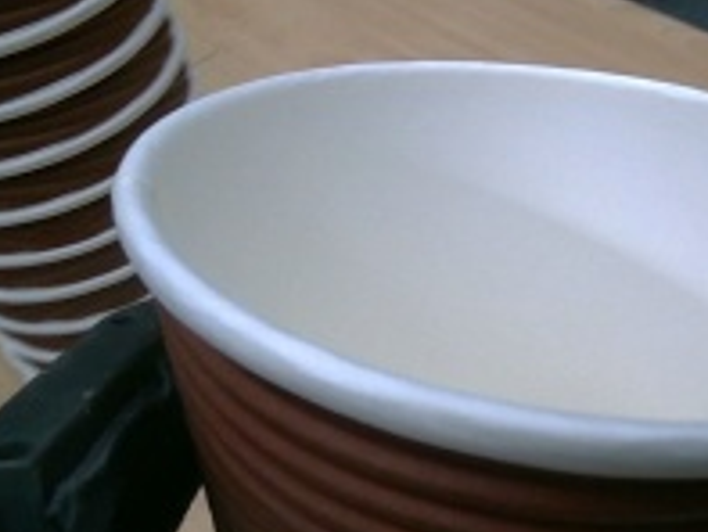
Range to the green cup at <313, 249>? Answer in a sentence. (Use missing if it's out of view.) missing
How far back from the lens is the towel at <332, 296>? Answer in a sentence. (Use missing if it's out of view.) missing
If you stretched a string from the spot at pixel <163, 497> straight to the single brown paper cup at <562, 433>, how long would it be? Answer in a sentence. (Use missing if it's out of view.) The 3D distance between the spot at pixel <163, 497> and the single brown paper cup at <562, 433> comes to 1.9 inches.
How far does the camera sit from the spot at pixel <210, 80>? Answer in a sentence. The photo places the spot at pixel <210, 80> at a depth of 19.5 inches.
